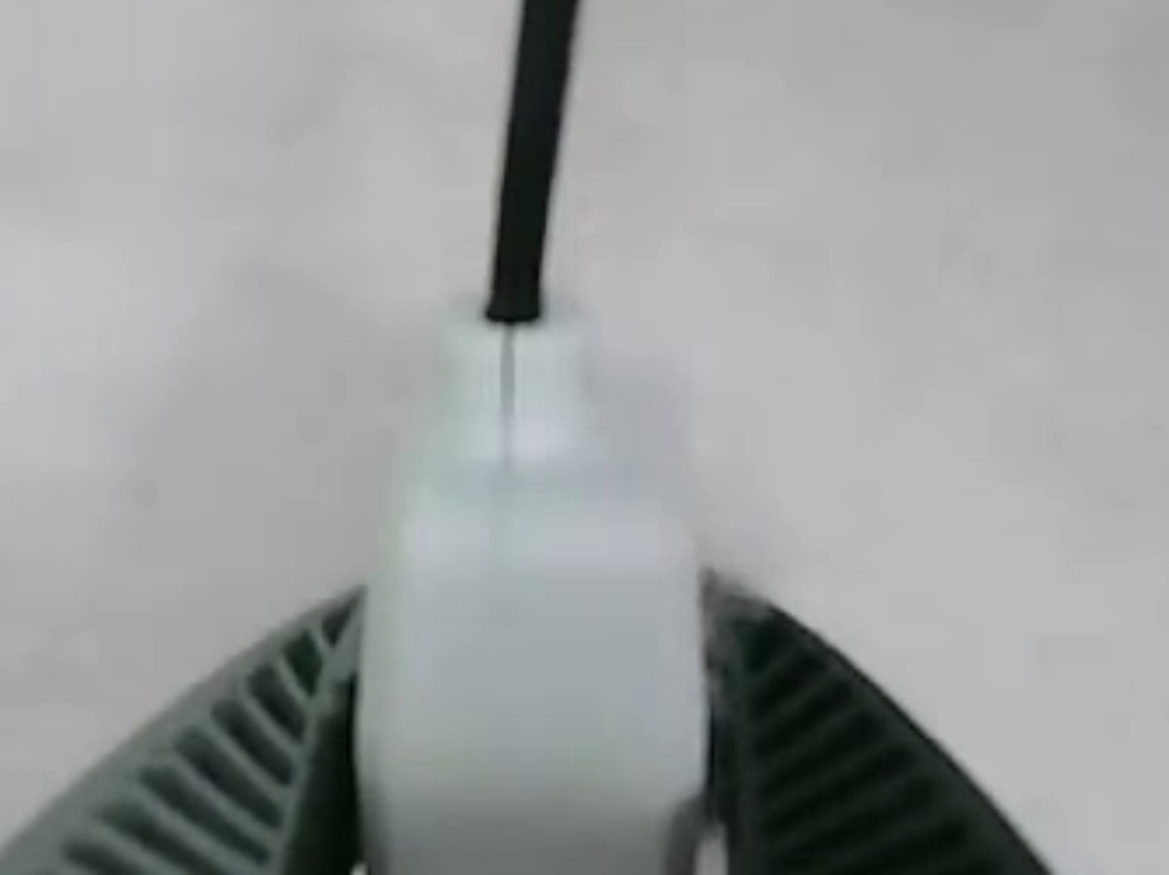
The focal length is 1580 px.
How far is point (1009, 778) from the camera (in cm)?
13.9
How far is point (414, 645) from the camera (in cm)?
10.5
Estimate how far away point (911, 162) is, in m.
0.115
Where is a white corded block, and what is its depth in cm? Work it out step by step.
Location: (533, 694)
Edges: (358, 738), (705, 738)
Size in pixels = 705 - 358 = 347 px
True size ≈ 2.3 cm
Distance from the camera = focal length * true size / size in pixels = 1580 * 2.3 / 347 = 10.5 cm
